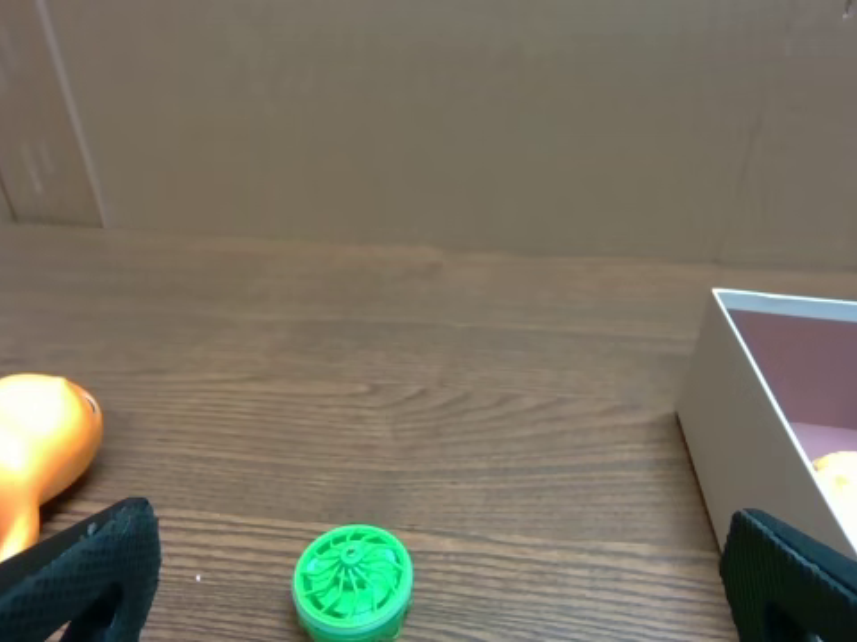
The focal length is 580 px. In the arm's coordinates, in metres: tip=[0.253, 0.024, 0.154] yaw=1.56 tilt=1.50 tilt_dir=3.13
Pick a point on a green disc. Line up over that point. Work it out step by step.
Green disc: at (354, 578)
Going straight down, the gripper lands: below the picture
Offset right in the picture ≈ -0.033 m
Offset up in the picture ≈ 0.091 m
Picture right, in the arm's axes = (cos(yaw), sin(yaw)) = (cos(1.56), sin(1.56)) = (0.011, 1.000)
Picture up, in the arm's axes = (-sin(yaw), cos(yaw)) = (-1.000, 0.011)
Move = offset right * picture right + offset up * picture up = -0.033 * (0.011, 1.000) + 0.091 * (-1.000, 0.011) = (-0.091, -0.032) m
Target = tip + move = (0.253, 0.024) + (-0.091, -0.032) = (0.162, -0.008) m
Length of the move = sqrt((-0.091)^2 + (-0.032)^2) = 0.096 m
Lined up already (within 0.02 m)? 0.096 >= 0.02, so no
